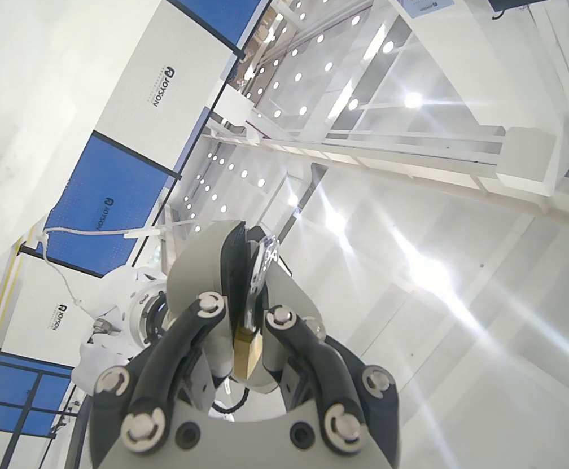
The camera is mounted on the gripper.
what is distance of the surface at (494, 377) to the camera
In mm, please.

About 4600 mm from the camera.

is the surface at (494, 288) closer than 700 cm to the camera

Yes

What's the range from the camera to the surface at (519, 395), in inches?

Somewhere near 166.4 in.

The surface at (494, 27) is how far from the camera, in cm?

Depth: 292.6 cm.

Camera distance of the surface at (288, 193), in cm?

Roughly 945.0 cm.

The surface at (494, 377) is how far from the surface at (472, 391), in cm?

About 44.4 cm apart.

